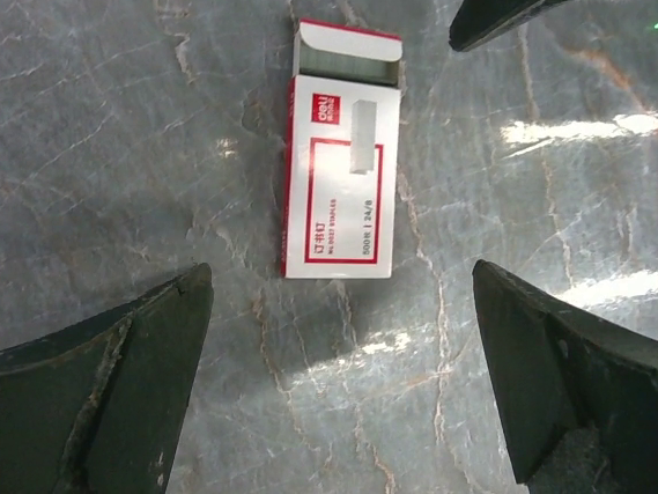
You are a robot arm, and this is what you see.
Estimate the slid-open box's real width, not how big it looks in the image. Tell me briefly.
About 1.5 in.

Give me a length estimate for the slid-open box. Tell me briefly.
Looks like 3.4 in.

